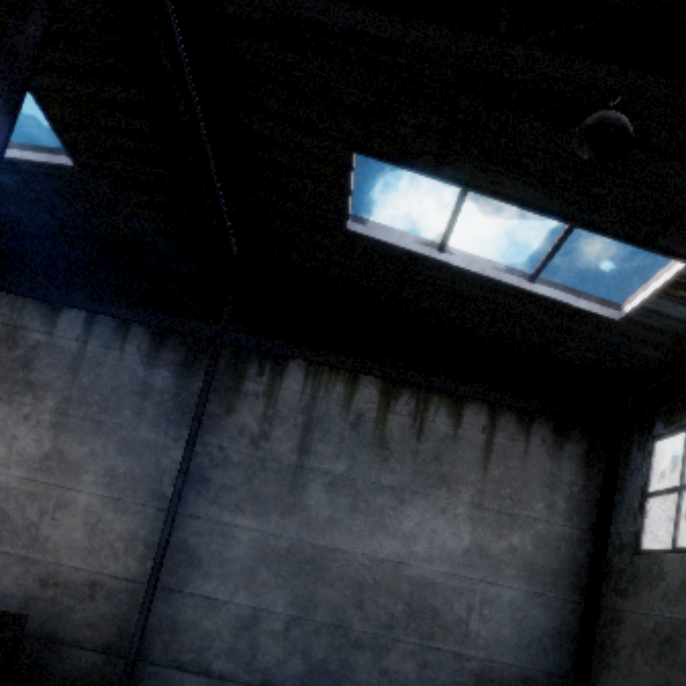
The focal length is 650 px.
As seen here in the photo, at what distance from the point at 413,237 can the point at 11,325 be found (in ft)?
26.1

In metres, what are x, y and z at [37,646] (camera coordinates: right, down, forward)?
(-5.38, 5.35, 10.89)

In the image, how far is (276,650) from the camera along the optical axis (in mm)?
10988

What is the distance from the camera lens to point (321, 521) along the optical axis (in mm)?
11783

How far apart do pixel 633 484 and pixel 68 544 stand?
10.2 meters

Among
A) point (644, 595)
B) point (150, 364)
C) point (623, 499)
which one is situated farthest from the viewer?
point (150, 364)

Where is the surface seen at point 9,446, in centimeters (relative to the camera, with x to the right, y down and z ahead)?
(-619, 197, 1206)

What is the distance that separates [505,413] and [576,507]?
2.24m

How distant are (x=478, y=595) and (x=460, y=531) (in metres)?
1.20

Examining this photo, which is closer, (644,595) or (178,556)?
(644,595)

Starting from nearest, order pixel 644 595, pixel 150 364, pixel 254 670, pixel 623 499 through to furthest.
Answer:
pixel 644 595
pixel 254 670
pixel 623 499
pixel 150 364

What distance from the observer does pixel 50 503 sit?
11.7m

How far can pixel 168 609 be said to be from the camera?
11168 millimetres

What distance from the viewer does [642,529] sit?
10684 millimetres

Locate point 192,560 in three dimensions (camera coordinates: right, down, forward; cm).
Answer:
(-274, 399, 1147)

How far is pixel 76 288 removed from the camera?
43.1 feet

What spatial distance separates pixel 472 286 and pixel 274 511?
17.5 feet

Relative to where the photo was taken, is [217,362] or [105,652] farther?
[217,362]

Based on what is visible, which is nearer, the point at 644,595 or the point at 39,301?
the point at 644,595

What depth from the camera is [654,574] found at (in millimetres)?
9745

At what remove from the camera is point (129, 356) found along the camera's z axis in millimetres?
12714

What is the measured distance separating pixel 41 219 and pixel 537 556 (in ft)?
36.0

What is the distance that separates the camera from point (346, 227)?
10.3 meters
